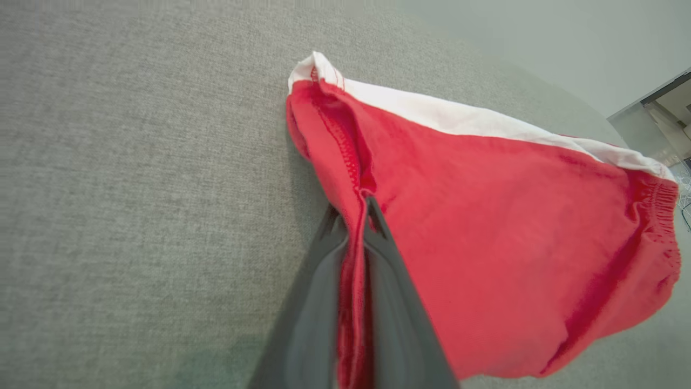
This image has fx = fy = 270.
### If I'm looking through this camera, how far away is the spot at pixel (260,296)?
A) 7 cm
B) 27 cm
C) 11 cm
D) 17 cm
C

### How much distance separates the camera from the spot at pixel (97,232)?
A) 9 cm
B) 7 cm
A

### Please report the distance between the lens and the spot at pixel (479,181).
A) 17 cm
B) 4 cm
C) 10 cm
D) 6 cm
A

